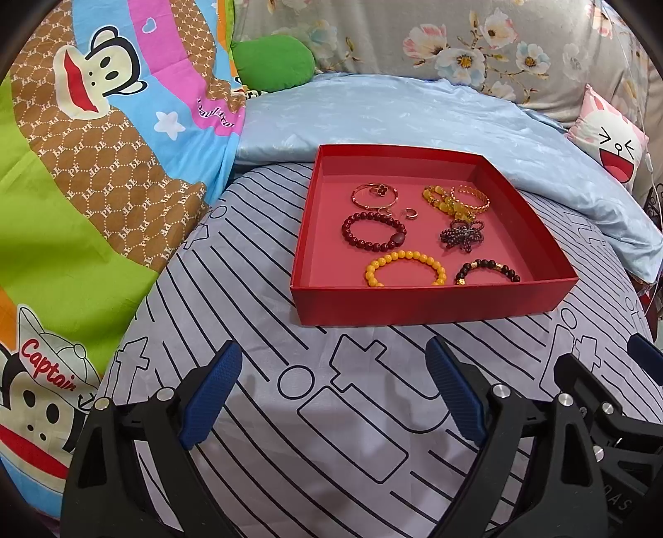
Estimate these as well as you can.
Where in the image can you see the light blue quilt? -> (394, 112)
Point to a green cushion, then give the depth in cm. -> (272, 62), 67.1 cm
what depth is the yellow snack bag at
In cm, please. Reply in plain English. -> This image doesn't seem to have a yellow snack bag in it.
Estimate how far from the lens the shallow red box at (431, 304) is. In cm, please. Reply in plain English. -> The shallow red box at (431, 304) lies at roughly 16.4 cm from the camera.
